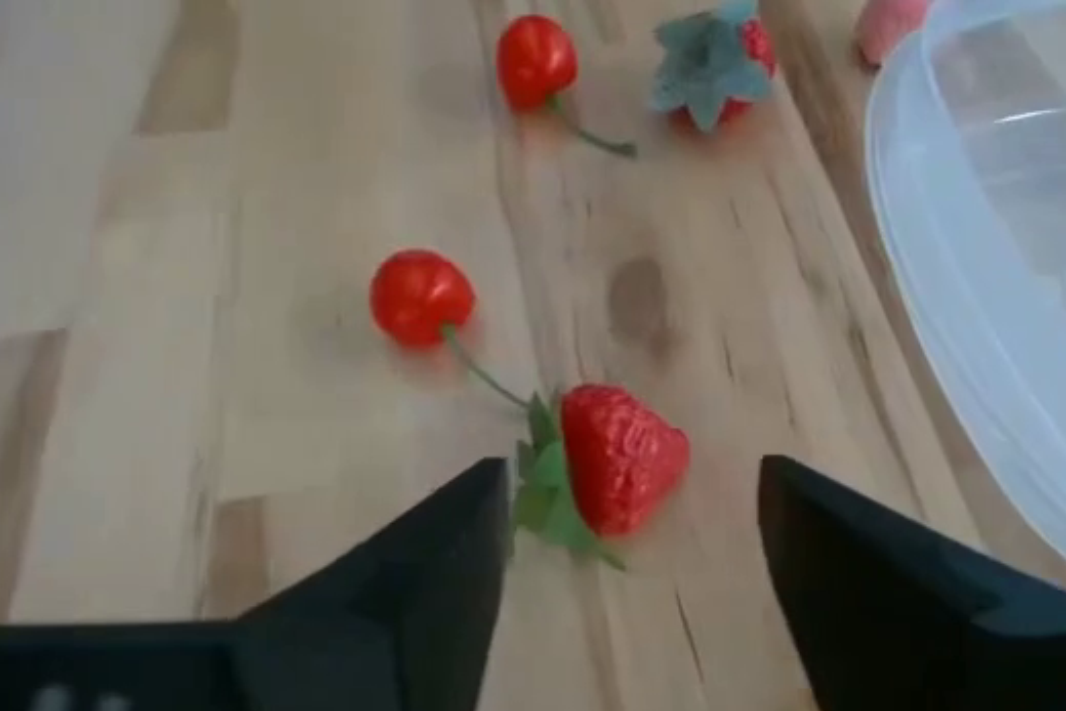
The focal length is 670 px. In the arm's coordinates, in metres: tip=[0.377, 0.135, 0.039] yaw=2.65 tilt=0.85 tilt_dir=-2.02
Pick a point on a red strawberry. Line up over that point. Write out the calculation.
Red strawberry: pixel (616, 455)
Where the gripper would land: (630, 537)
Error right in the picture ≈ -0.003 m
Error up in the picture ≈ 0.014 m
Picture right, in the arm's axes = (cos(yaw), sin(yaw)) = (cos(2.65), sin(2.65)) = (-0.882, 0.472)
Picture up, in the arm's axes = (-sin(yaw), cos(yaw)) = (-0.472, -0.882)
Move = error right × picture right + error up × picture up = -0.003 × (-0.882, 0.472) + 0.014 × (-0.472, -0.882) = (-0.004, -0.014) m
New position = tip + move = (0.377, 0.135) + (-0.004, -0.014) = (0.373, 0.121) m
Distance to move = √((-0.004)² + (-0.014)²) = 0.015 m
Lined up to begin with (within 0.02 m)? 0.015 < 0.02, so yes
